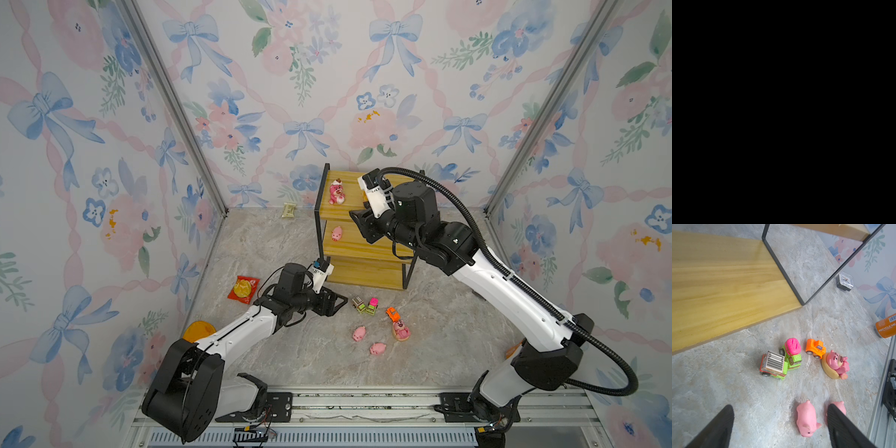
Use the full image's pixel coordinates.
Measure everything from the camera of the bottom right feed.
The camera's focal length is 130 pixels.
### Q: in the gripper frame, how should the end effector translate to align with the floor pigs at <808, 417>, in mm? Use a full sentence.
Before approaching the floor pigs at <808, 417>, the arm must first move 45 millimetres right and 105 millimetres down.

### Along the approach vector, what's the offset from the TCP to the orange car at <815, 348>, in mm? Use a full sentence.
Along where the gripper points, the separation between its tips and the orange car at <815, 348> is 165 millimetres.

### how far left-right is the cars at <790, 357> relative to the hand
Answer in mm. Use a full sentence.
I need to move sideways to line up with the cars at <790, 357>, and the move is 20 millimetres right.

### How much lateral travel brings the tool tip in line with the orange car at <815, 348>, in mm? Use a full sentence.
The left/right displacement of the orange car at <815, 348> relative to the tool tip is 76 millimetres right.

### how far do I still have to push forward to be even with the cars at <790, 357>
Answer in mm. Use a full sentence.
Along the gripper's pointing direction, the cars at <790, 357> lie ahead of the fingertips by 123 millimetres.

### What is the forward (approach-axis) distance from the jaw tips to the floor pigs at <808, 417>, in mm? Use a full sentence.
The remaining forward travel before the fingers are even with the floor pigs at <808, 417> is 63 millimetres.

